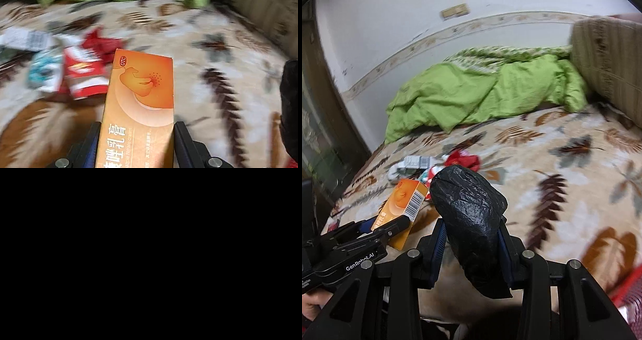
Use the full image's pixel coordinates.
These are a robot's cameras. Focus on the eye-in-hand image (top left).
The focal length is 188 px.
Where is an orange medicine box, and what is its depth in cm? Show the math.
Position in the image: (138, 116)
Edge pixels: (101, 123), (173, 125)
Span in the image = √((173 − 101)² + (125 − 123)²) = 72 px
Real span ≈ 4.4 cm
Distance = focal length × real span / span in the image = 188 × 4.4 / 72 = 11.5 cm
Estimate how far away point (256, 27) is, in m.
0.64
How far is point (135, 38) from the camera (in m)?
0.42
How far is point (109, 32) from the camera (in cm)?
42.7
